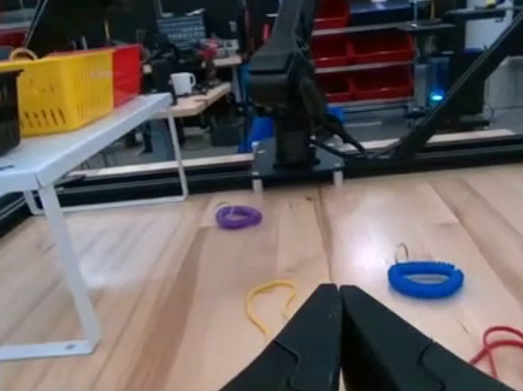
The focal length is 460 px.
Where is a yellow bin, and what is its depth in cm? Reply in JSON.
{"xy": [63, 81], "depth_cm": 35.5}
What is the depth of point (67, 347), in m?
0.334
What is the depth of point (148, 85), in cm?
195.1
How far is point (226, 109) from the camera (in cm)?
229.3
